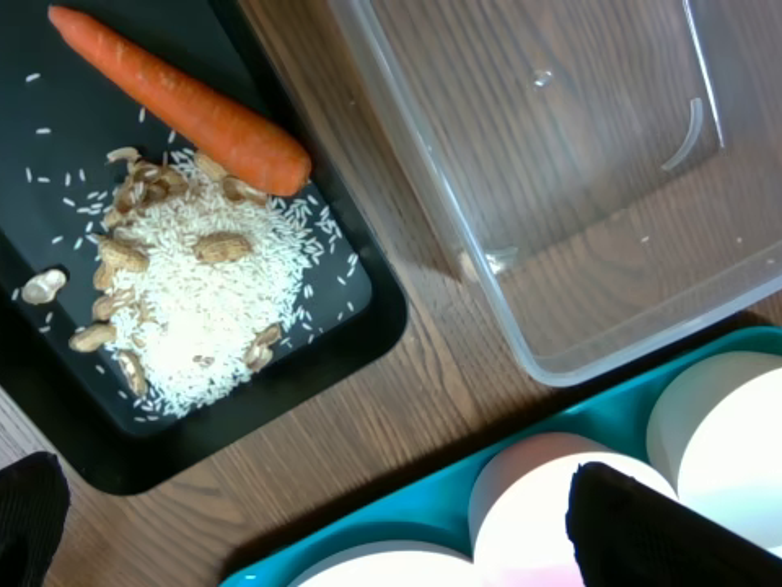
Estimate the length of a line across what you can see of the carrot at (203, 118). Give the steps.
Real span ≈ 13.0 cm
Edge pixels: (55, 27), (305, 181)
Apparent span = √((305 − 55)² + (181 − 27)²) = 294 px
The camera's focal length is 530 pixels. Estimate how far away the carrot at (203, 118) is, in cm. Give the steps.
Distance from the camera = focal length × real span / apparent span = 530 × 13.0 / 294 = 23.4 cm
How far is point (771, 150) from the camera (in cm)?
29.1
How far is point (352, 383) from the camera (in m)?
0.310
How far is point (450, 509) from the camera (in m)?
0.336
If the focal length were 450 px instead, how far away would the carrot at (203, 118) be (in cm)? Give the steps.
Distance from the camera = focal length × real span / apparent span = 450 × 13.0 / 294 = 19.9 cm
